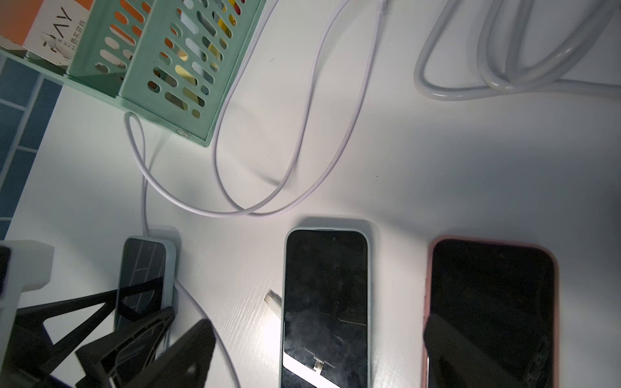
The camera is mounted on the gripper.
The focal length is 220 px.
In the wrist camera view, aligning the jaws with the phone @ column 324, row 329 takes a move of 0.3 in right and 3.2 in down.
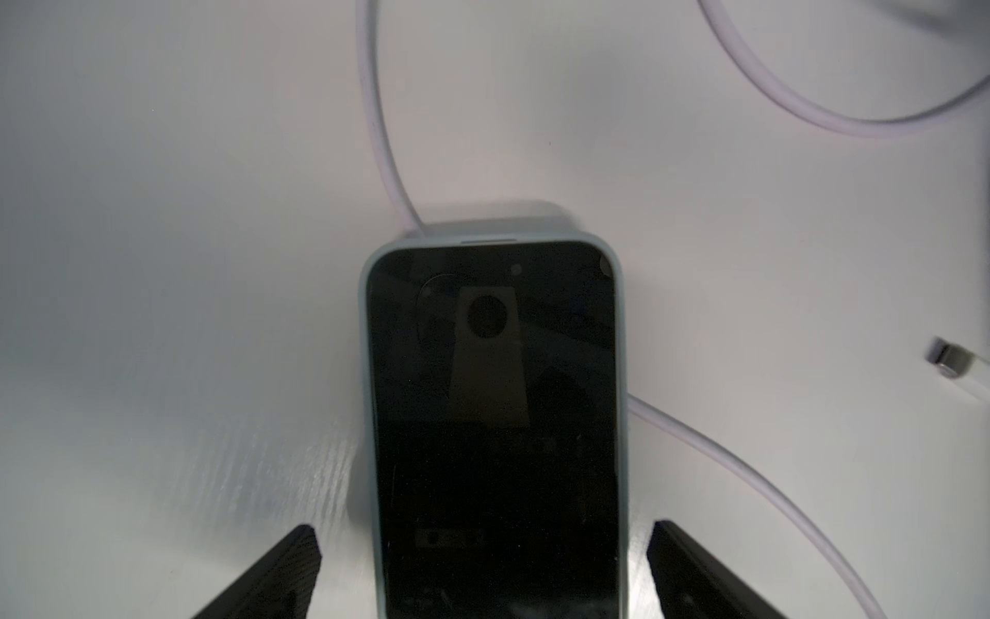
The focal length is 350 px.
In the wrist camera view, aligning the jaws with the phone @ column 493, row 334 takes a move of 0.1 in right and 1.8 in up.
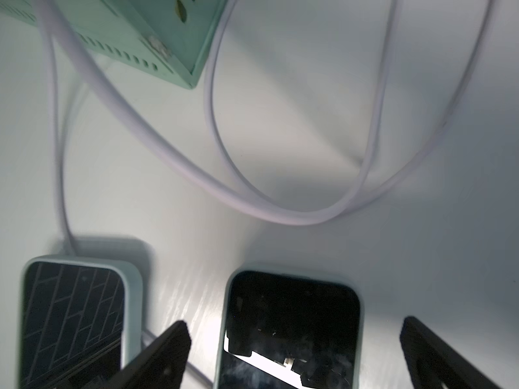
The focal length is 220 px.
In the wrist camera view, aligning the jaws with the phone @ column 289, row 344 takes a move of 0.0 in left and 1.3 in down.
